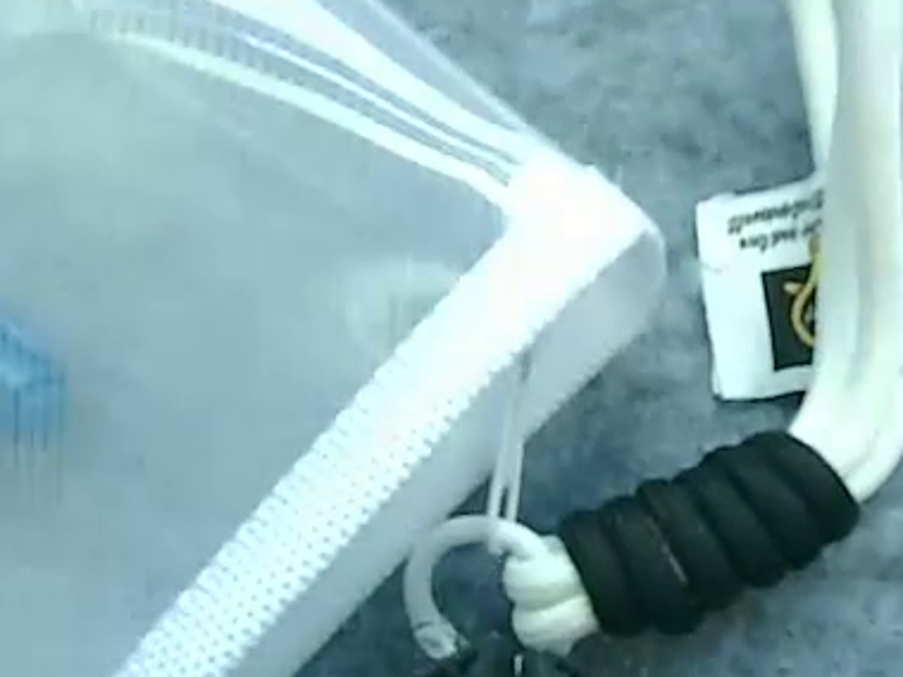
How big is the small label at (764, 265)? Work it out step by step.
Real size ≈ 2.9 cm
Edges: (757, 193), (778, 394)
Size in the image = √((778 − 757)² + (394 − 193)²) = 202 px
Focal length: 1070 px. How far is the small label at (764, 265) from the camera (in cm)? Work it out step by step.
Distance from the camera = focal length × real size / size in the image = 1070 × 2.9 / 202 = 15.4 cm
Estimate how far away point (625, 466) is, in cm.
14.2
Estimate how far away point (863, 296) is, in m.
0.134
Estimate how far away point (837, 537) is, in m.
0.130
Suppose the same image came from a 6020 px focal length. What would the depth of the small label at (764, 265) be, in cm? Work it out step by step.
Distance from the camera = focal length × real size / size in the image = 6020 × 2.9 / 202 = 86.4 cm
